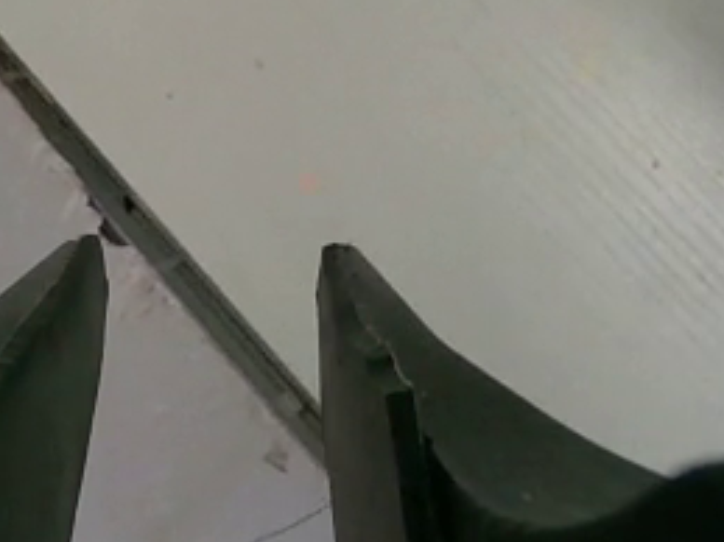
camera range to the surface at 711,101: 29.0 cm.
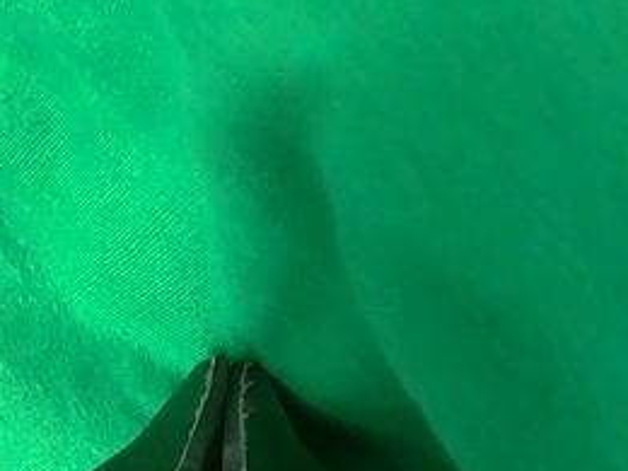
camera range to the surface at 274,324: 12.5 cm.
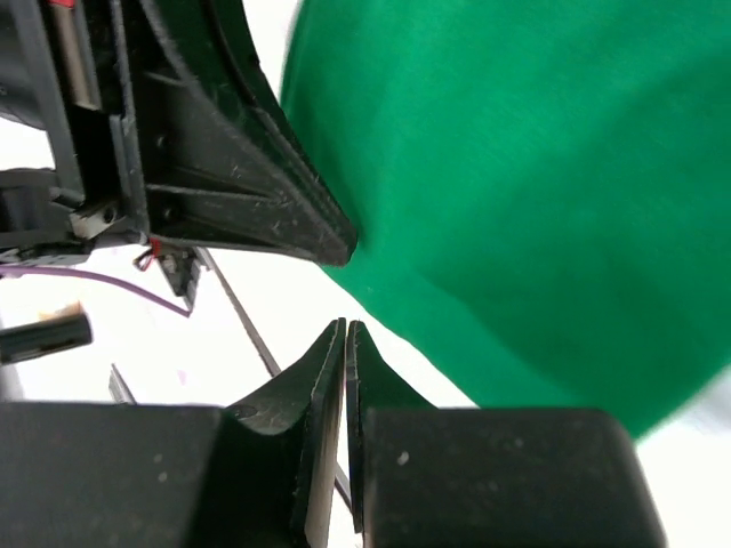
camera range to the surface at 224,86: 15.2 cm.
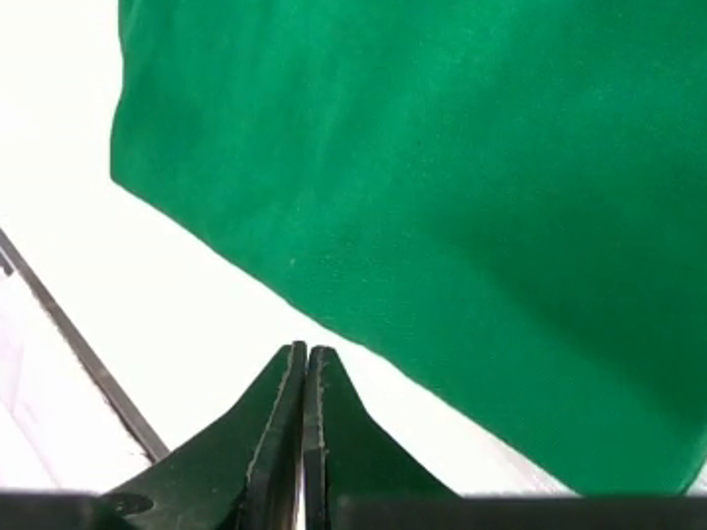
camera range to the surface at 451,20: 18.0 cm.
